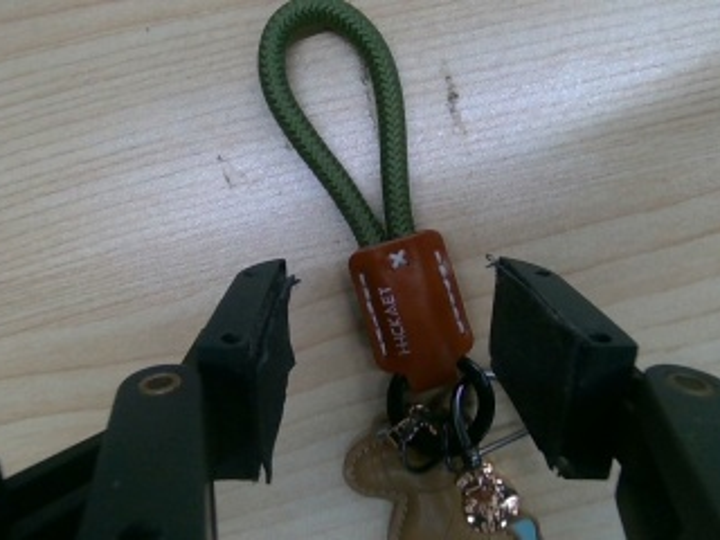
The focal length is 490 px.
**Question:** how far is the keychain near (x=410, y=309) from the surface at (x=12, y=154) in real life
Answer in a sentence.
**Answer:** The distance is about 0.118m.

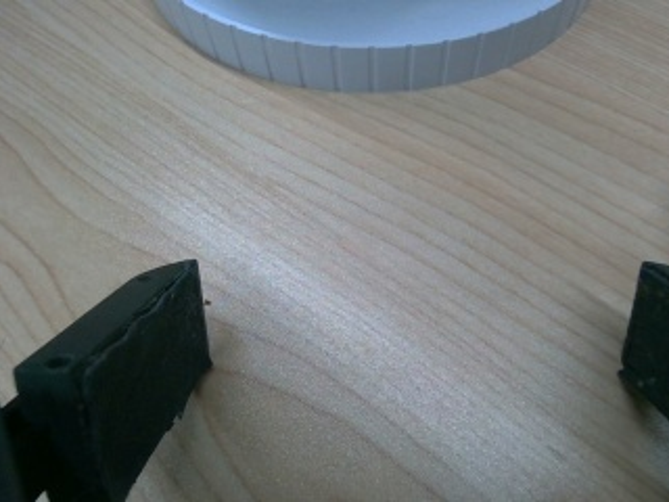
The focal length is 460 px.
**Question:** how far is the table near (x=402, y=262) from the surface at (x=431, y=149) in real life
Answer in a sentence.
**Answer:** The distance is about 0.035m.

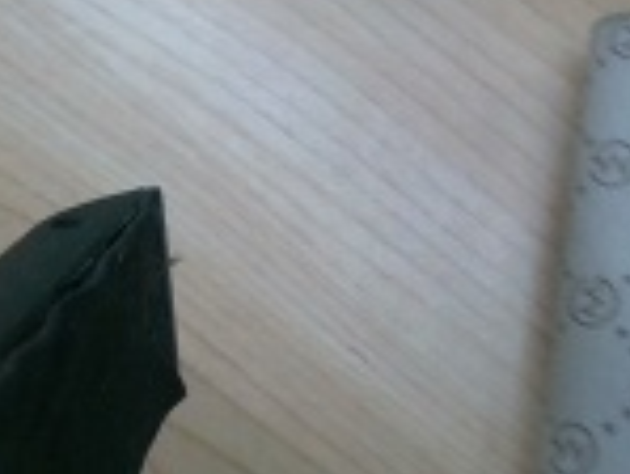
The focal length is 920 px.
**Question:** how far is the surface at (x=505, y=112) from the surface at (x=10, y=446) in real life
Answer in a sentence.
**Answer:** The distance is about 0.126m.

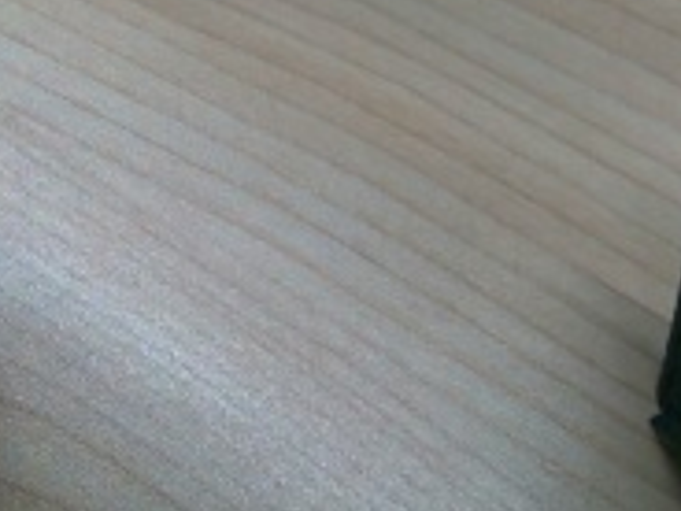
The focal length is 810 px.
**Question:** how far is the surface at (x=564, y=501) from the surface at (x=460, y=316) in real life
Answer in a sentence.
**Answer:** The distance is about 0.024m.

